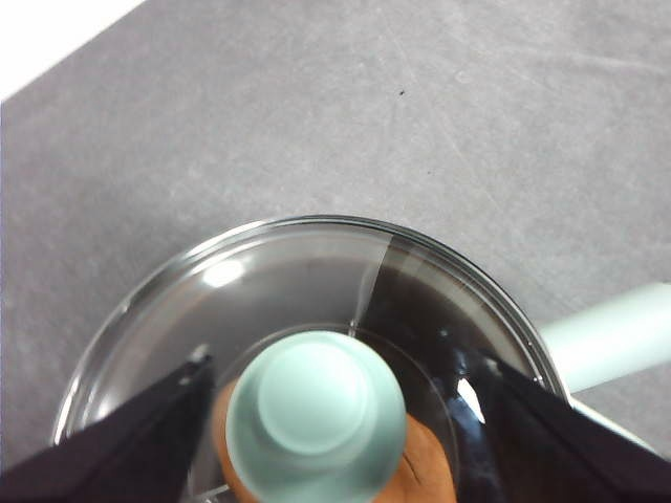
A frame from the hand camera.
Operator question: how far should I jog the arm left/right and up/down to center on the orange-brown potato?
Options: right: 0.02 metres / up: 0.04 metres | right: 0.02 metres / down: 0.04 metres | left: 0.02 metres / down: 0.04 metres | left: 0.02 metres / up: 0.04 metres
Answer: right: 0.02 metres / down: 0.04 metres
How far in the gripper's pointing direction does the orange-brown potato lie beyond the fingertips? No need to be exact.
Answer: 0.01 metres
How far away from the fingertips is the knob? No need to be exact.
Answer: 0.02 metres
